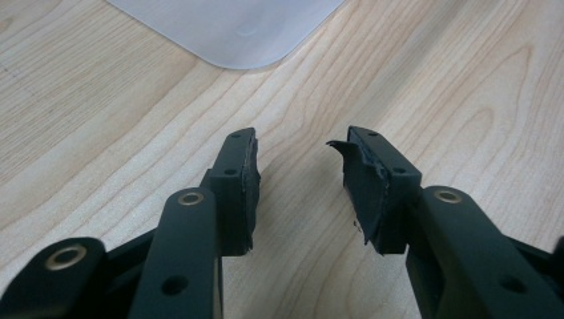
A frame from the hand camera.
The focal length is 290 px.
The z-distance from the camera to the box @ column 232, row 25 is 15.2 centimetres.
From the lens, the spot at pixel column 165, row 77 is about 13.8 centimetres away.
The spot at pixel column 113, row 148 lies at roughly 12.1 centimetres from the camera.
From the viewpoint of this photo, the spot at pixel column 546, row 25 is 14.8 centimetres away.
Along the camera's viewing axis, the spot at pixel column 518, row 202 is 10.6 centimetres out.
